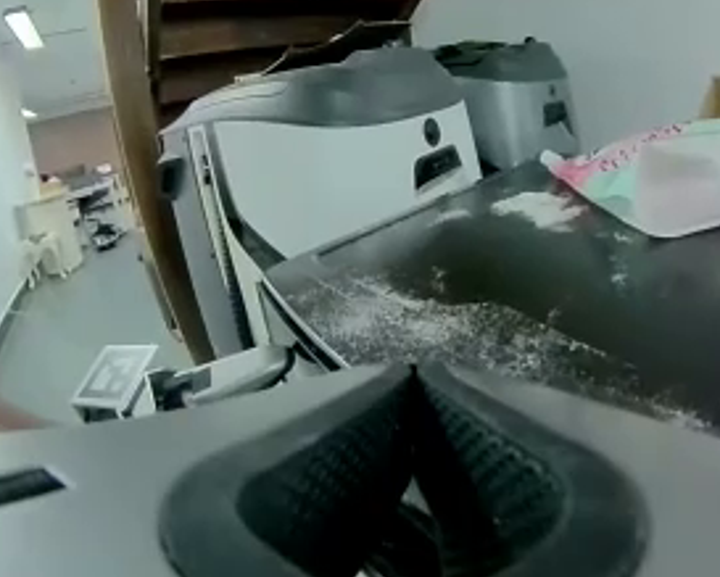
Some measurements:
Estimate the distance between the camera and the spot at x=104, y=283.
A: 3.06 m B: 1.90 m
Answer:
A: 3.06 m
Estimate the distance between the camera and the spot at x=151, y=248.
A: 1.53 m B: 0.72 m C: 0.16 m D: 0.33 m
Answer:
A: 1.53 m
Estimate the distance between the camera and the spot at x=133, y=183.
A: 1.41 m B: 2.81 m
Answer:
A: 1.41 m
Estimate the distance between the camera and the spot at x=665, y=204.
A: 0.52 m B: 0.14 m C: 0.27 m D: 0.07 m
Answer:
C: 0.27 m
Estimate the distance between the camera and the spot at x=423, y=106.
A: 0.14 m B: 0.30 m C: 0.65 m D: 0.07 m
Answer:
C: 0.65 m
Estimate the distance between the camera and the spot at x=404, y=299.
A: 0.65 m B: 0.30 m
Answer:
B: 0.30 m
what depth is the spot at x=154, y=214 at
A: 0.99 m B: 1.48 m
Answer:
B: 1.48 m
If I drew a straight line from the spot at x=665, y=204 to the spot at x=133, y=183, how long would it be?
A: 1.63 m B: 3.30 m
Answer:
A: 1.63 m
